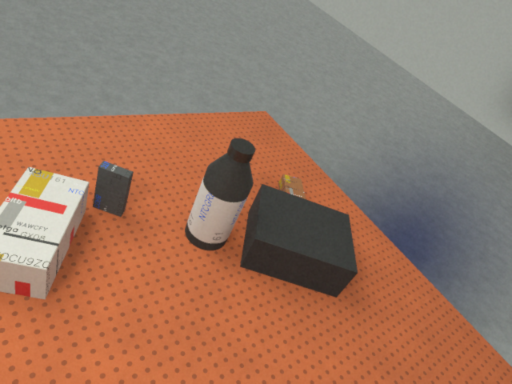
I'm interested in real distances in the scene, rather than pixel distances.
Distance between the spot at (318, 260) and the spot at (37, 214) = 322mm
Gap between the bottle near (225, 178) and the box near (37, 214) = 126mm
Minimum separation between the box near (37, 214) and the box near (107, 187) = 11mm
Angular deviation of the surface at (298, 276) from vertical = 0 degrees
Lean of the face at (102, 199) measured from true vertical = 0 degrees
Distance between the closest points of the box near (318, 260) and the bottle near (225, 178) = 24mm
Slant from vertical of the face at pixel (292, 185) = 90 degrees
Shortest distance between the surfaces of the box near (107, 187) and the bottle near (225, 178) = 81mm
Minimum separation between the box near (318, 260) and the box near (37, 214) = 205mm
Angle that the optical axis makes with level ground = 37 degrees
